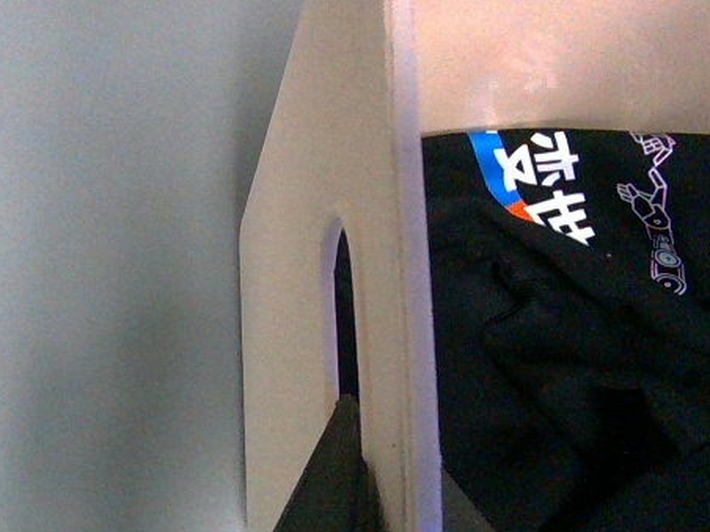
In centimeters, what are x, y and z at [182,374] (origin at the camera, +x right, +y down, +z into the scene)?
(-8.3, 5.2, 29.3)

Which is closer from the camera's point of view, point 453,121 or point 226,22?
point 453,121

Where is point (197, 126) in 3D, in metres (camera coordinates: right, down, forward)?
(-0.083, -0.073, 0.326)

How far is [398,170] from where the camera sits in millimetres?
68

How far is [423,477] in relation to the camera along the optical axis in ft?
0.215

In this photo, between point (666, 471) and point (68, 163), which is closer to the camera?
point (666, 471)

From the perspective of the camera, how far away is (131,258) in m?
0.305

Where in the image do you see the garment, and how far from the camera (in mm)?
(611, 386), 252 mm

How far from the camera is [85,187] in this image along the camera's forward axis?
0.310 m

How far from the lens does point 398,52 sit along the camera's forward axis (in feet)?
0.233

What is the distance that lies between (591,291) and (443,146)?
0.283 ft

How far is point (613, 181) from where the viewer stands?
0.288 m

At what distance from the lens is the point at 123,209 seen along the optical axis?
31.1cm

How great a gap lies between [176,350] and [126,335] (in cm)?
2.6

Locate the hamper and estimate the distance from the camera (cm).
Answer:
(399, 228), 6.7 cm

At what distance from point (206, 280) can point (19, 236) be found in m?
0.095

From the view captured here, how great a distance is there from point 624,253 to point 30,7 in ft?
1.060

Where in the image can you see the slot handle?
(336, 308)

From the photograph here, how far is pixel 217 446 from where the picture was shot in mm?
288

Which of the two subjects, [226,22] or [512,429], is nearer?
[512,429]
